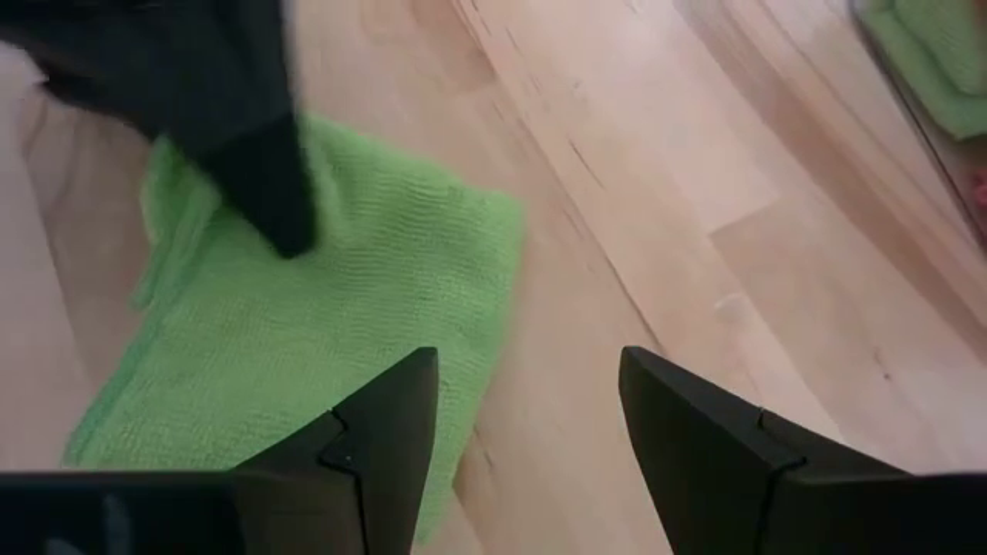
What is the Euclidean distance from the gripper fingertips to the green microfiber towel at pixel x=958, y=108?
A. 0.961 metres
B. 0.504 metres
C. 0.264 metres
Answer:
C
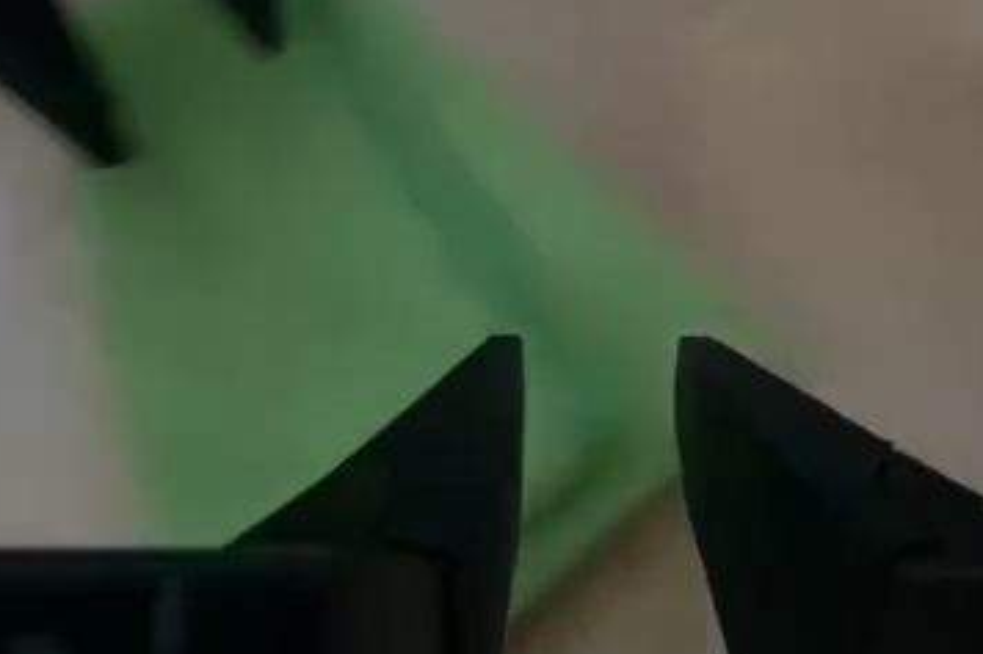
What is the Euclidean distance from the gripper fingertips to the green microfiber towel at pixel x=343, y=222?
A. 0.061 metres
B. 0.128 metres
C. 0.088 metres
Answer:
B
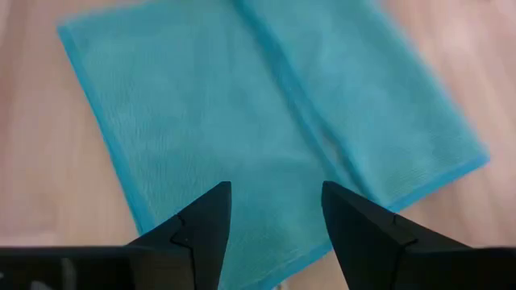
What is the Euclidean distance from the gripper fingertips to the blue towel at pixel x=272, y=95?
A. 0.137 metres
B. 0.078 metres
Answer:
B
